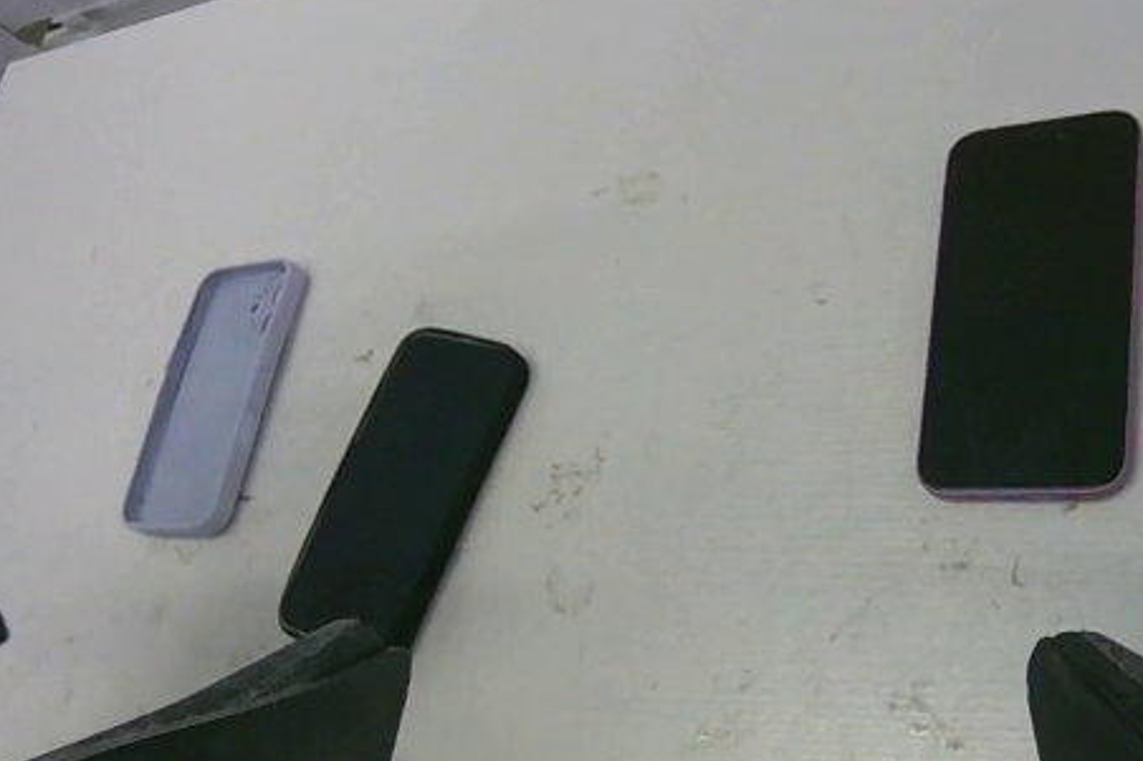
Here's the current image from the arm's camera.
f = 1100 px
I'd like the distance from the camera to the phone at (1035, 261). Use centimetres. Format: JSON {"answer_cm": 39.0}
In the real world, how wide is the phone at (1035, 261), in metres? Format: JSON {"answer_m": 0.069}
